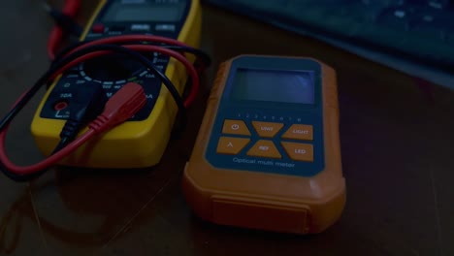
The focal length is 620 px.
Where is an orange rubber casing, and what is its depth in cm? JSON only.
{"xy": [268, 187], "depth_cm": 30.4}
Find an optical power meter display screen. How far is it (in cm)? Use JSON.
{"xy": [274, 85], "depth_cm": 36.5}
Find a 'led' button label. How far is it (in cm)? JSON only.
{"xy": [299, 151], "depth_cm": 32.1}
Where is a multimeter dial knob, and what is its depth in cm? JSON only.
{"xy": [111, 68], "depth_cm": 37.8}
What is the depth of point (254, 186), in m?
0.304
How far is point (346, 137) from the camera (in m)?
0.376
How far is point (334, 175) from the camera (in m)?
0.310
